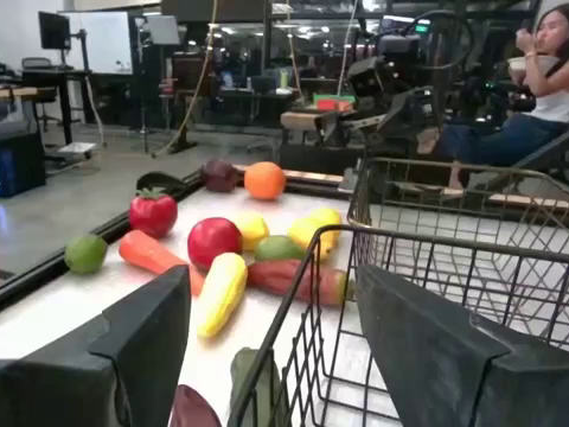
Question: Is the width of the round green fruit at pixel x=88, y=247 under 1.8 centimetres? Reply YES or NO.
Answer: NO

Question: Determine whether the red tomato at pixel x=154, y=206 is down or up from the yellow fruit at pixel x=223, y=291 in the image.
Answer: up

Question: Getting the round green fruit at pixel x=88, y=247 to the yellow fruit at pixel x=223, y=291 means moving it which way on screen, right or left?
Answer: right

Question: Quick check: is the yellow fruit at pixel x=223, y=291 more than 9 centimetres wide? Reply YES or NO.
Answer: NO

